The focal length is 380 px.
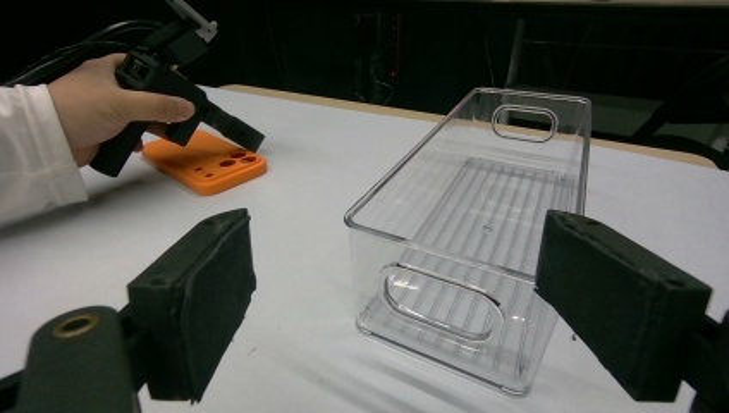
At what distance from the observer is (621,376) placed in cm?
7.3

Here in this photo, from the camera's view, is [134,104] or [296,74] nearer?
[134,104]

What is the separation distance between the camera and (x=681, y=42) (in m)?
1.415

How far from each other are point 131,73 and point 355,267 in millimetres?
265

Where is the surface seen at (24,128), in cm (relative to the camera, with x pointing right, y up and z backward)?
(-24.2, 5.5, -26.5)

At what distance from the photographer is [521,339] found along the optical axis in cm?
15.3

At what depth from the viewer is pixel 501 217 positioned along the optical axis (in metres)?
0.298

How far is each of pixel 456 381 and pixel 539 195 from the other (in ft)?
0.673

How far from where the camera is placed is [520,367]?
0.163 m

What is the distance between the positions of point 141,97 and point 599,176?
413mm

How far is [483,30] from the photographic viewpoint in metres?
1.691

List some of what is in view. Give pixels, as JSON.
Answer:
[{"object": "clear ribbed plastic bin", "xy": [482, 233]}]

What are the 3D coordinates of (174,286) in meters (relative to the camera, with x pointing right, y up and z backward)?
(-0.031, -0.013, -0.061)

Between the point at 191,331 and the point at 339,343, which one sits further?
the point at 339,343

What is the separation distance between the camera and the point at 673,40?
4.667 ft

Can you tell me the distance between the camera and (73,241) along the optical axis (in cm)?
28.5

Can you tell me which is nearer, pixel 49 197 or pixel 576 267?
pixel 576 267

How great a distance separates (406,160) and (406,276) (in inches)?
3.14
